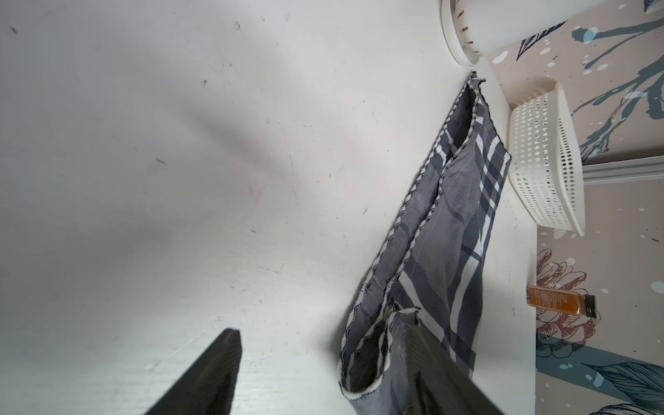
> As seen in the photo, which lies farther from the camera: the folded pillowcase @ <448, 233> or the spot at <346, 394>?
folded pillowcase @ <448, 233>
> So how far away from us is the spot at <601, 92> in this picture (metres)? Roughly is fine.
0.53
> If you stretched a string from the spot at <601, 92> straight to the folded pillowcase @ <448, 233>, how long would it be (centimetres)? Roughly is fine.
55
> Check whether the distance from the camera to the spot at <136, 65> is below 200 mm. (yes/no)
Yes
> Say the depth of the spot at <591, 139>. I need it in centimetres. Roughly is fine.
64
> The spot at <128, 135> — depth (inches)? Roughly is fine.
5
